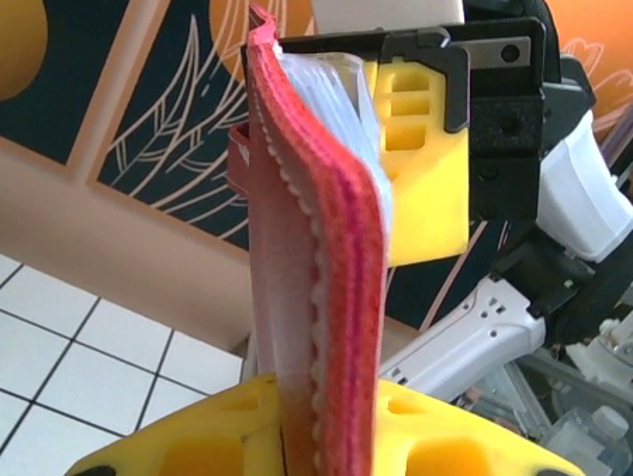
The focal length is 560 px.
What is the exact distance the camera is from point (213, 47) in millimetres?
648

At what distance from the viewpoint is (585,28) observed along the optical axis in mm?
649

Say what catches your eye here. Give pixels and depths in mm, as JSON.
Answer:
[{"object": "red stitched cover", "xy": [335, 330], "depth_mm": 51}]

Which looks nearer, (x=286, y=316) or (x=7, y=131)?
(x=286, y=316)

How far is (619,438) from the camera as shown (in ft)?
2.44

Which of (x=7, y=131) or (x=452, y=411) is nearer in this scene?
(x=452, y=411)

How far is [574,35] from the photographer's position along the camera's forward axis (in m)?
0.65

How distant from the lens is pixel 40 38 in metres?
0.64

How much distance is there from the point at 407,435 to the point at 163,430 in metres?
0.03

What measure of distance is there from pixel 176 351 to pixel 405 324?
323mm

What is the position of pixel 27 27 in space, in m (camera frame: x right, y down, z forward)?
(-0.341, -0.248, 0.634)

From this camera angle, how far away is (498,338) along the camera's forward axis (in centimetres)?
46.0

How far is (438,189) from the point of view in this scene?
0.13m

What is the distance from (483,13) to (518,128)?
8.3 centimetres

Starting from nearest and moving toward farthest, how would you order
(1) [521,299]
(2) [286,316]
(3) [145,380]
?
1. (2) [286,316]
2. (1) [521,299]
3. (3) [145,380]

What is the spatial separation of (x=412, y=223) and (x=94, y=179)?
66.0cm

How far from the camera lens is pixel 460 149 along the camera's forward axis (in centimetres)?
13.5

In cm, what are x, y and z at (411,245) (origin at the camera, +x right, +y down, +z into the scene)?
(2.3, 0.2, 13.4)
